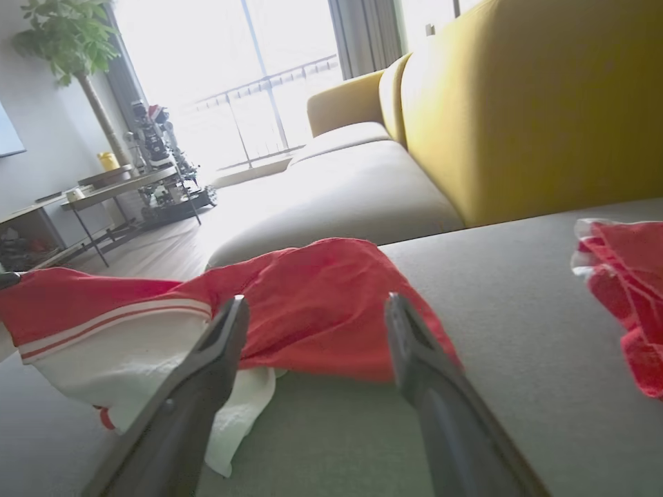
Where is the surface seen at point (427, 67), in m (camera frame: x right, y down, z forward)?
(0.237, -0.446, 0.895)

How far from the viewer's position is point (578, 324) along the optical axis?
256 millimetres

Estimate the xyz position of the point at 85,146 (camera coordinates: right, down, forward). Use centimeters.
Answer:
(-228.4, -95.2, 309.4)

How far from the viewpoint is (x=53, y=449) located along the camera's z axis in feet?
0.874

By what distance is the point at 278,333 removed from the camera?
268 mm

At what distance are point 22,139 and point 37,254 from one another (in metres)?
0.994

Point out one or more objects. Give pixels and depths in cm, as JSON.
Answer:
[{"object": "yellow backrest", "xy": [545, 104], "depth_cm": 52.7}]

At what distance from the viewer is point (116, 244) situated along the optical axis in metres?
2.664

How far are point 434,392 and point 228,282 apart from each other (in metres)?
0.305

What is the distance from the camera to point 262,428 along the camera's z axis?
0.236m

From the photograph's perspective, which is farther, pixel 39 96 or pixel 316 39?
pixel 316 39

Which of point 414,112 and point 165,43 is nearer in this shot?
point 414,112

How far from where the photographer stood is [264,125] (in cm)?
395.5

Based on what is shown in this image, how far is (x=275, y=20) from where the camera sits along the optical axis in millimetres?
3564

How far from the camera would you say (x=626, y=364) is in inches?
8.56

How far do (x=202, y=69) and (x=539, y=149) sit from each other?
13.341 ft

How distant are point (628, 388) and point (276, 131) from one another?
13.450 feet

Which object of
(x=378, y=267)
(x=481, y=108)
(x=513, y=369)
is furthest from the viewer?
(x=481, y=108)
